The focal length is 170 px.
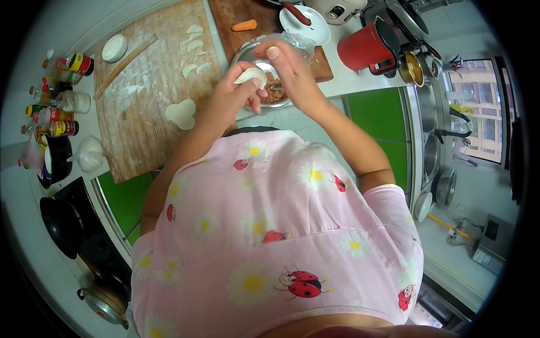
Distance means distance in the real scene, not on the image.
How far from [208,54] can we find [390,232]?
600 mm

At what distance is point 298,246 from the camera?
168mm

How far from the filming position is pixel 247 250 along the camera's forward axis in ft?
0.549

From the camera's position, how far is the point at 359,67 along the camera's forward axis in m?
0.518

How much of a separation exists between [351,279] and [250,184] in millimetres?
193

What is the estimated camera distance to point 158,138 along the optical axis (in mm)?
453

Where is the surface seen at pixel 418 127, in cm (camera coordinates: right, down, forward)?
(92.0, -19.4, 66.5)

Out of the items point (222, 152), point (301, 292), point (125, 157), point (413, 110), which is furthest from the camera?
point (413, 110)

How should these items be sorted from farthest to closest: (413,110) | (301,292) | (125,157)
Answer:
(413,110) → (125,157) → (301,292)

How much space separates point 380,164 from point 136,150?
648mm

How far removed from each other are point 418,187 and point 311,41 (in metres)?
1.035

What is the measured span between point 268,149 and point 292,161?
6.9 centimetres

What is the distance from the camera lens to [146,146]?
447mm

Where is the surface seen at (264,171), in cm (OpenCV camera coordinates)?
(0.7, 1.8, 28.8)

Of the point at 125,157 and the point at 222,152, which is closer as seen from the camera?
the point at 222,152

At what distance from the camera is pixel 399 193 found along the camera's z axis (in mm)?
218

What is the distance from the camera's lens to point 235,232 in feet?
0.598

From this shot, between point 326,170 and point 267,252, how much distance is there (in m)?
0.156

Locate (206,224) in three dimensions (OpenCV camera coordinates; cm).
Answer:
(-6.5, 7.7, 19.1)

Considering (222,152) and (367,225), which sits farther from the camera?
(222,152)

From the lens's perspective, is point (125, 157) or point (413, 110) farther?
point (413, 110)

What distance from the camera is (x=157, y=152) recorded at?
1.509ft

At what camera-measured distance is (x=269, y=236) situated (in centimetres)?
18.0
